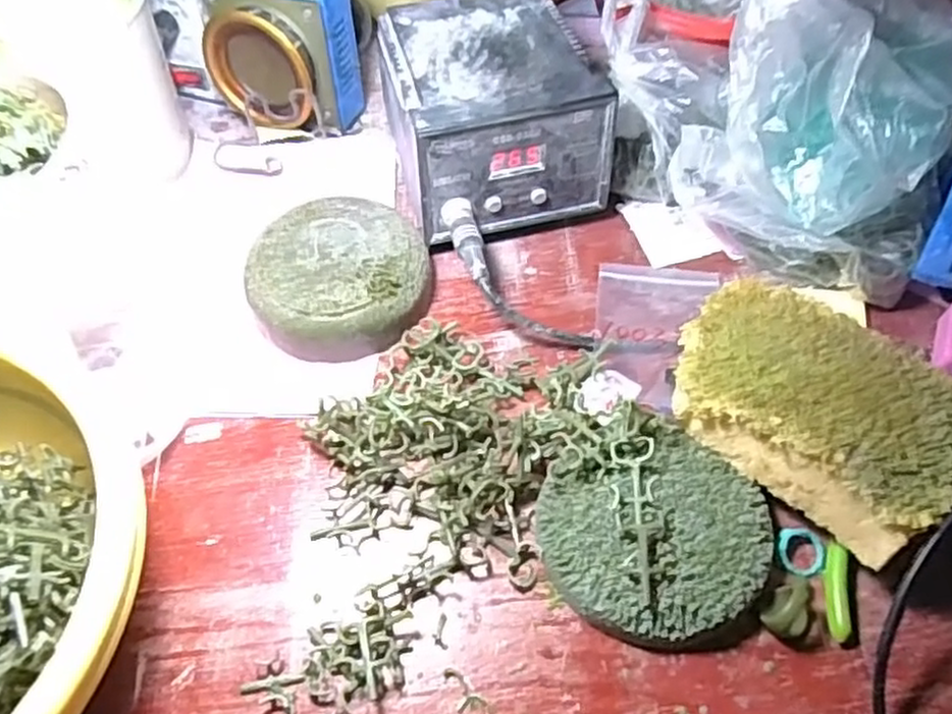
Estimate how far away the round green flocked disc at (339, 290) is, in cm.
42.7
